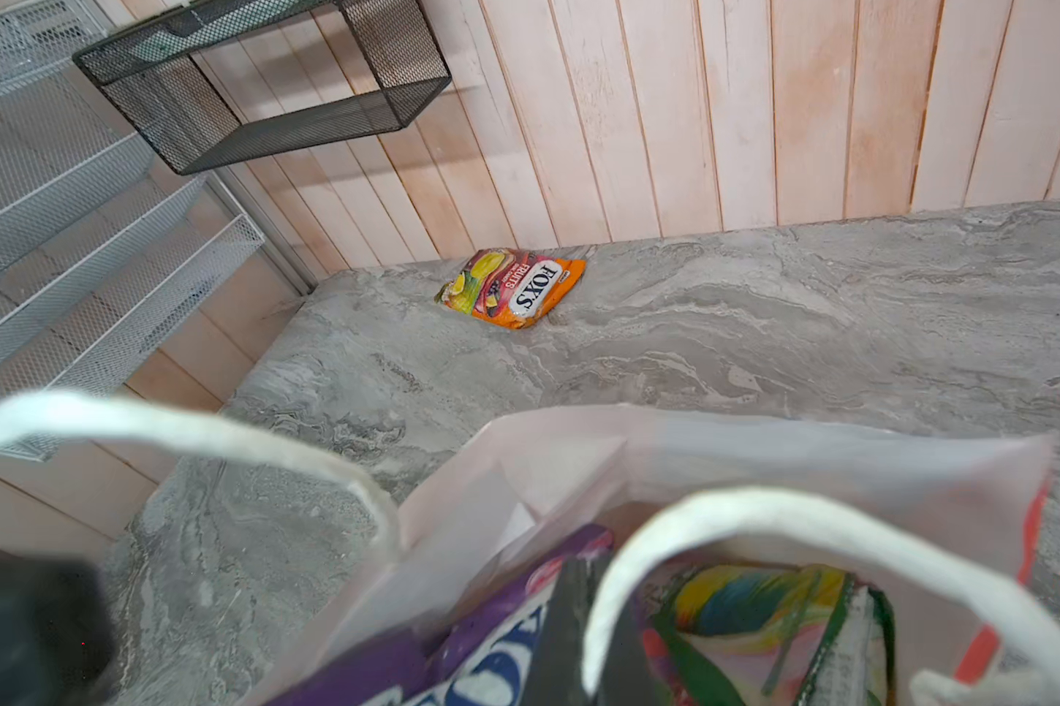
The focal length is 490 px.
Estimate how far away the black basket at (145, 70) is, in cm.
53.9
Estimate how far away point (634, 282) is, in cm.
60.0
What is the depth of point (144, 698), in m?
0.42
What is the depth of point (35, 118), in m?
0.57
